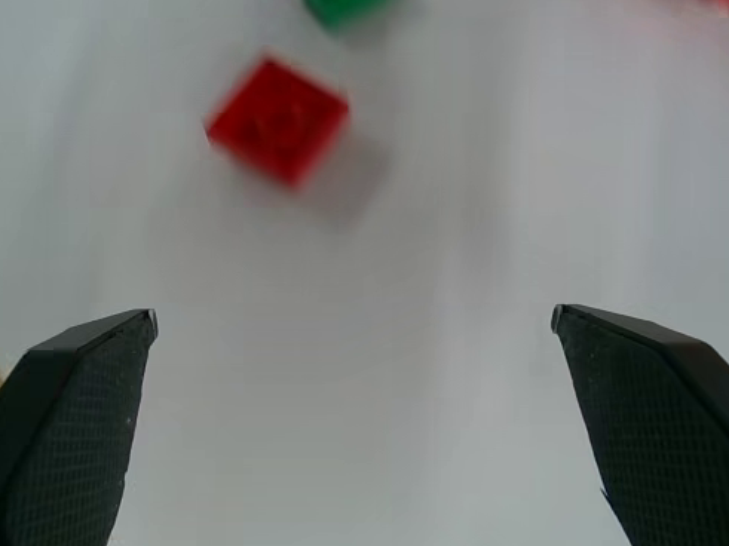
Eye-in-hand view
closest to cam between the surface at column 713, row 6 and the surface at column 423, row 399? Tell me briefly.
The surface at column 423, row 399 is closer to the camera.
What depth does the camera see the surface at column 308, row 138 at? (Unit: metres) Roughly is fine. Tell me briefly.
Looks like 0.18 meters.
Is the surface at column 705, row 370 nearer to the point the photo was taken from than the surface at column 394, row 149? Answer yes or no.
Yes
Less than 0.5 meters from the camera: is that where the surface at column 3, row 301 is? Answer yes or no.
Yes
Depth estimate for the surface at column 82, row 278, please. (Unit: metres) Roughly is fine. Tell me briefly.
Depth: 0.19 meters.
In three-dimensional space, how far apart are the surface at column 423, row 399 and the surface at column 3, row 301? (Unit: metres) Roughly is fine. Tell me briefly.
Around 0.14 meters, point to point.
